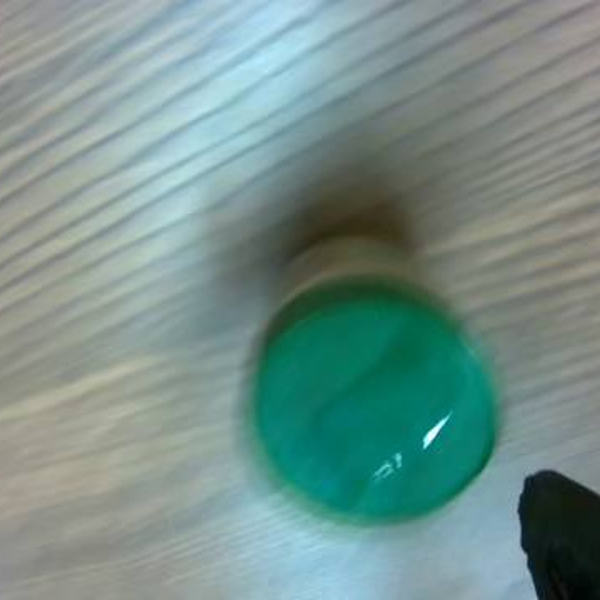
Question for the scene: gripper goes 10 centimetres ahead in its facing direction — is the green-lidded jar still beyond it? Reply YES or NO.
NO
The green-lidded jar left of the gripper? Reply YES or NO.
NO
